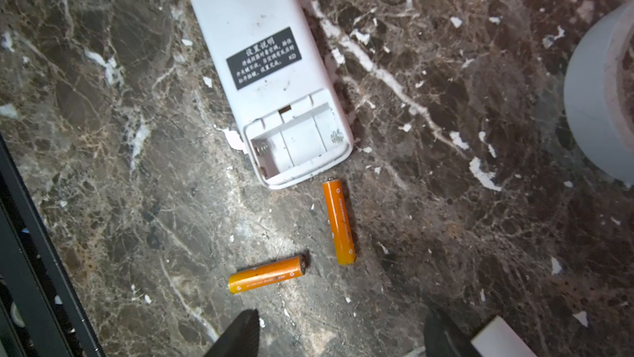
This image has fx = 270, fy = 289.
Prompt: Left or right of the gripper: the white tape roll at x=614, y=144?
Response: right

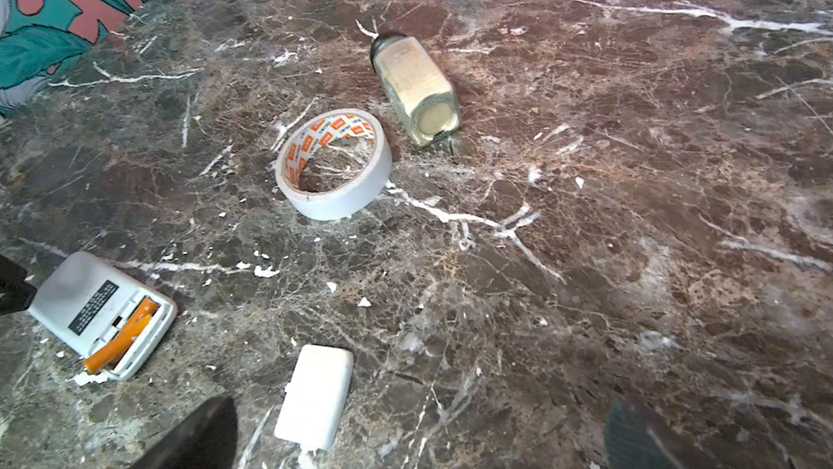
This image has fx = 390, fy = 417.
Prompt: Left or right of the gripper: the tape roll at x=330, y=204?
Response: left

